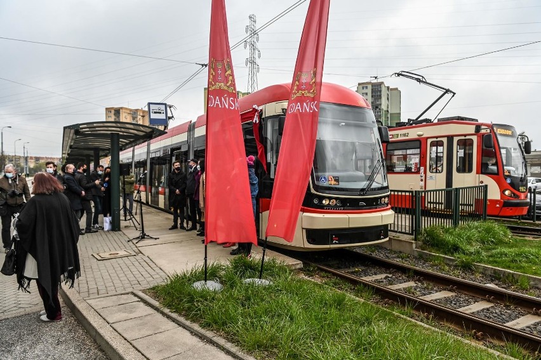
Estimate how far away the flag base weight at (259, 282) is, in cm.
516.4
